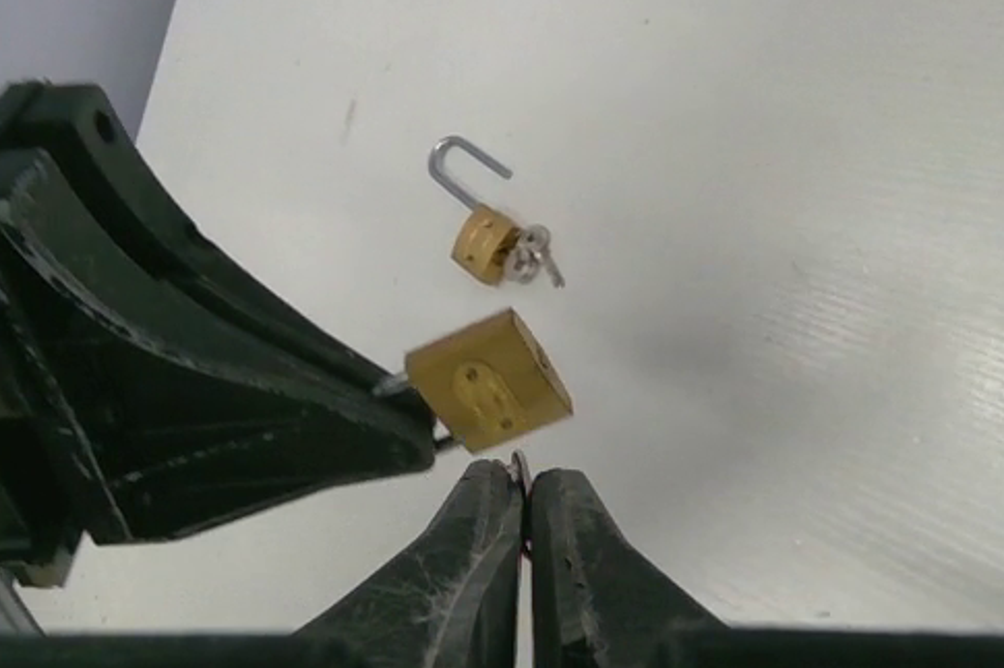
Prompt: How wide is the brass padlock located at column 485, row 379, so I know how far to open the claw? Roughly is fine.
Response: 3 cm

Prompt: How far into the scene is the brass padlock located at column 485, row 379, counting from the camera? Roughly is fine.
Response: 23 cm

